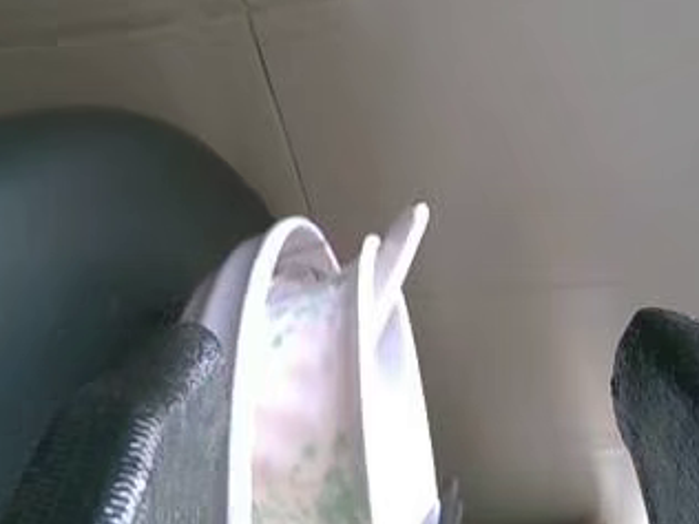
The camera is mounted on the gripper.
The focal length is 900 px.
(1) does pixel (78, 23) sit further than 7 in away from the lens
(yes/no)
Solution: Yes
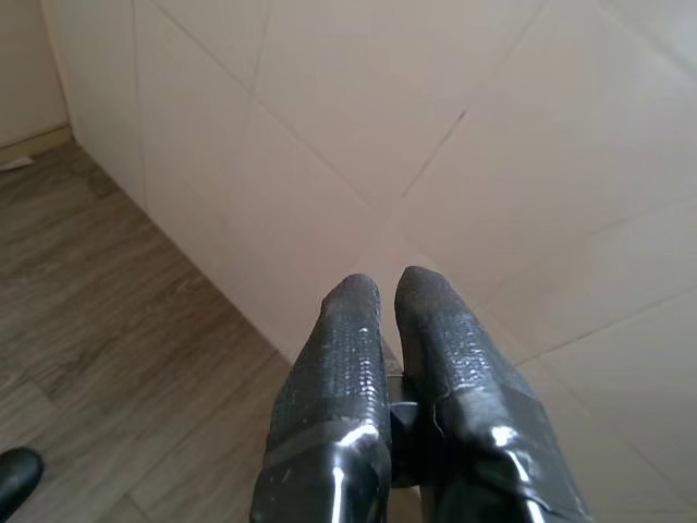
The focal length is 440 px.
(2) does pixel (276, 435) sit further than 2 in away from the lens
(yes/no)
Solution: Yes
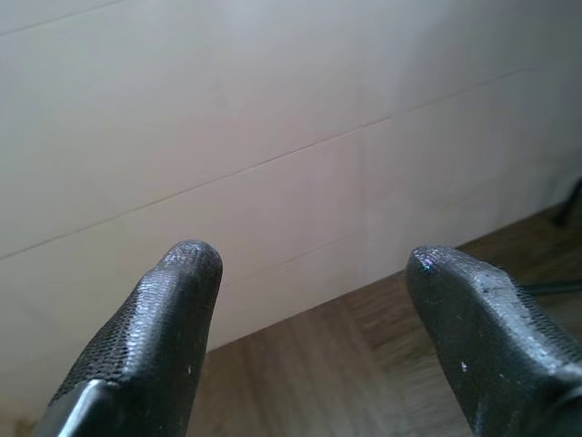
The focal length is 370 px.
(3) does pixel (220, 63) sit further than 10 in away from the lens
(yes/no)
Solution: Yes
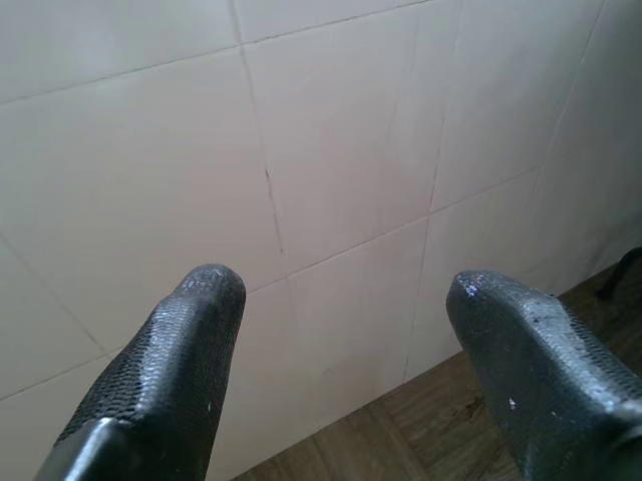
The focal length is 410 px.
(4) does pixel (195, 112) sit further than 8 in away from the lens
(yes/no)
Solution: Yes
